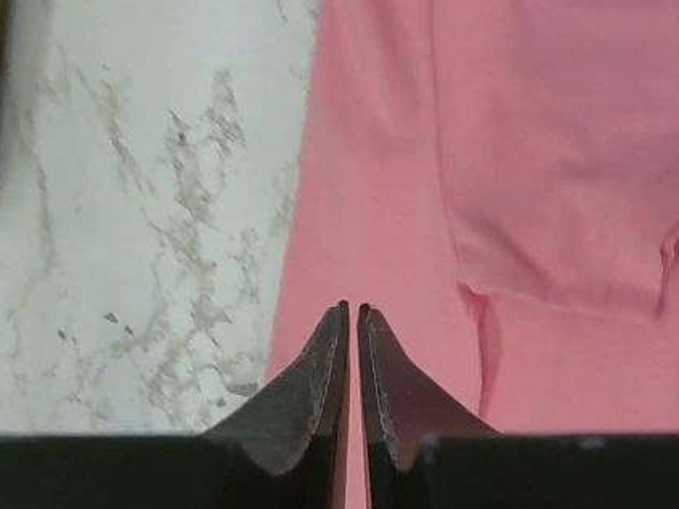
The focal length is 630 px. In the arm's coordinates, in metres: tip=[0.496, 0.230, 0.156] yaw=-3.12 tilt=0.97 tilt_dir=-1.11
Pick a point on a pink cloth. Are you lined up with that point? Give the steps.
Pink cloth: pixel (580, 45)
Going straight down, the gripper lands at: (532, 276)
Gap right in the picture: about 0.020 m
Gap up in the picture: about 0.096 m
Picture right, in the arm's axes = (cos(yaw), sin(yaw)) = (cos(-3.12), sin(-3.12)) = (-1.000, -0.022)
Picture up, in the arm's axes = (-sin(yaw), cos(yaw)) = (0.022, -1.000)
Move = gap right * picture right + gap up * picture up = 0.020 * (-1.000, -0.022) + 0.096 * (0.022, -1.000) = (-0.018, -0.096) m
New position = tip + move = (0.496, 0.230) + (-0.018, -0.096) = (0.478, 0.134) m
Length of the move = sqrt((-0.018)^2 + (-0.096)^2) = 0.098 m
Lined up (within 0.02 m)? 0.098 >= 0.02, so no
